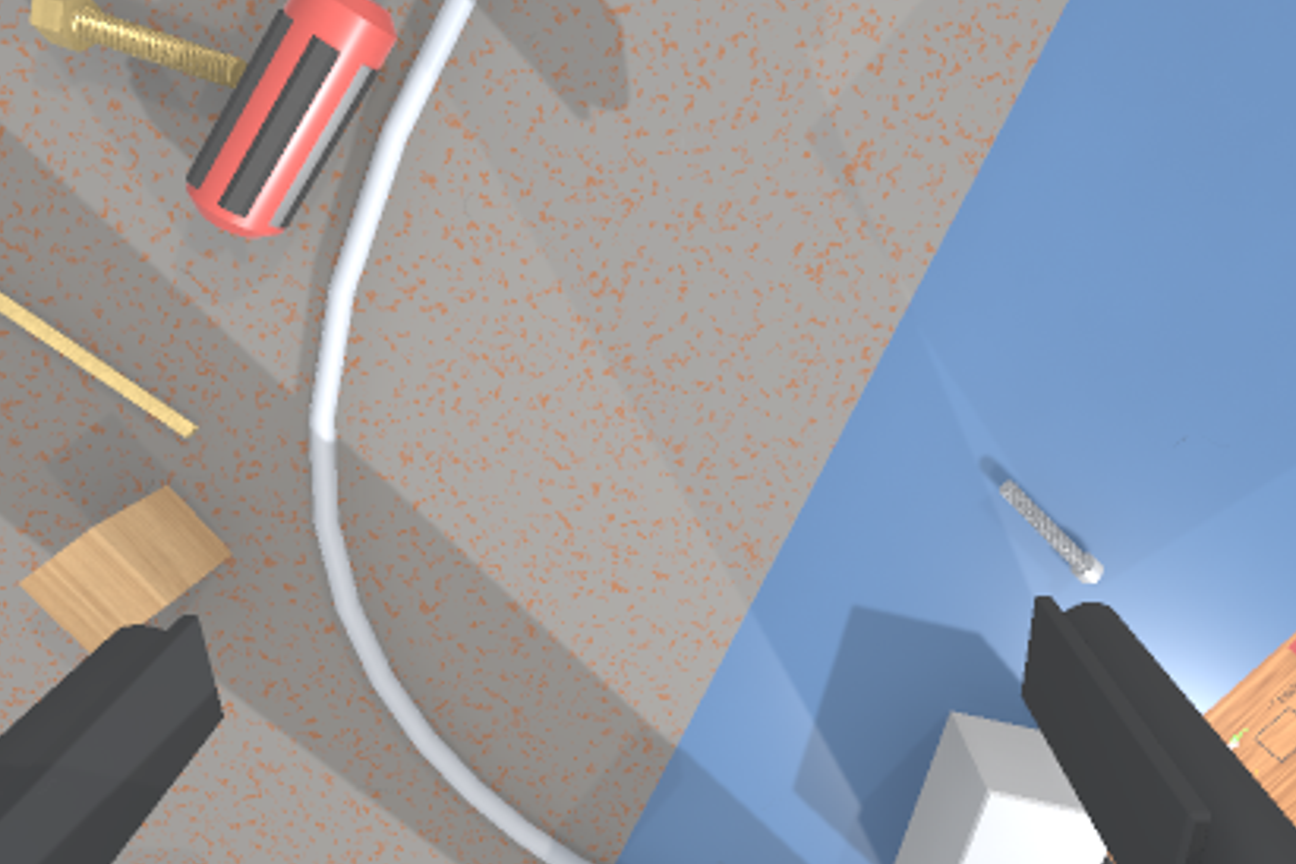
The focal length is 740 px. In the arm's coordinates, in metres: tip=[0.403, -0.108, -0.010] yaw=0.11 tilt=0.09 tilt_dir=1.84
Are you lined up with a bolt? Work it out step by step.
Bolt: at (1054, 534)
Going straight down, the gripper lands at: (656, 471)
Offset right in the picture: about 0.089 m
Offset up in the picture: about -0.015 m
Picture right, in the arm's axes = (cos(yaw), sin(yaw)) = (cos(0.11), sin(0.11)) = (0.994, 0.110)
Picture up, in the arm's axes = (-sin(yaw), cos(yaw)) = (-0.110, 0.994)
Move = offset right * picture right + offset up * picture up = 0.089 * (0.994, 0.110) + (-0.015) * (-0.110, 0.994) = (0.090, -0.005) m
New position = tip + move = (0.403, -0.108) + (0.090, -0.005) = (0.493, -0.113) m
Distance to move = sqrt(0.090^2 + (-0.005)^2) = 0.090 m
Lined up (within 0.02 m)? 0.090 >= 0.02, so no
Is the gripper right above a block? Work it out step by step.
Block: at (994, 862)
Going straight down, the gripper lands at: (656, 471)
Offset right in the picture: about 0.072 m
Offset up in the picture: about -0.081 m
Picture right, in the arm's axes = (cos(yaw), sin(yaw)) = (cos(0.11), sin(0.11)) = (0.994, 0.110)
Picture up, in the arm's axes = (-sin(yaw), cos(yaw)) = (-0.110, 0.994)
Move = offset right * picture right + offset up * picture up = 0.072 * (0.994, 0.110) + (-0.081) * (-0.110, 0.994) = (0.080, -0.073) m
New position = tip + move = (0.403, -0.108) + (0.080, -0.073) = (0.483, -0.181) m
Distance to move = sqrt(0.080^2 + (-0.073)^2) = 0.108 m
Lined up (within 0.02 m)? 0.108 >= 0.02, so no
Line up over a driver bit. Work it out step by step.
Driver bit: at (74, 351)
Going straight down, the gripper lands at: (656, 471)
Offset right in the picture: about -0.120 m
Offset up in the picture: about 0.028 m
Picture right, in the arm's axes = (cos(yaw), sin(yaw)) = (cos(0.11), sin(0.11)) = (0.994, 0.110)
Picture up, in the arm's axes = (-sin(yaw), cos(yaw)) = (-0.110, 0.994)
Move = offset right * picture right + offset up * picture up = -0.120 * (0.994, 0.110) + 0.028 * (-0.110, 0.994) = (-0.122, 0.015) m
New position = tip + move = (0.403, -0.108) + (-0.122, 0.015) = (0.281, -0.093) m
Distance to move = sqrt((-0.122)^2 + 0.015^2) = 0.123 m
Lined up already (within 0.02 m)? 0.123 >= 0.02, so no
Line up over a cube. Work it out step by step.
Cube: at (127, 569)
Going straight down, the gripper lands at: (656, 471)
Offset right in the picture: about -0.102 m
Offset up in the picture: about -0.011 m
Picture right, in the arm's axes = (cos(yaw), sin(yaw)) = (cos(0.11), sin(0.11)) = (0.994, 0.110)
Picture up, in the arm's axes = (-sin(yaw), cos(yaw)) = (-0.110, 0.994)
Move = offset right * picture right + offset up * picture up = -0.102 * (0.994, 0.110) + (-0.011) * (-0.110, 0.994) = (-0.100, -0.022) m
New position = tip + move = (0.403, -0.108) + (-0.100, -0.022) = (0.303, -0.130) m
Distance to move = sqrt((-0.100)^2 + (-0.022)^2) = 0.102 m
Lined up already (within 0.02 m)? 0.102 >= 0.02, so no
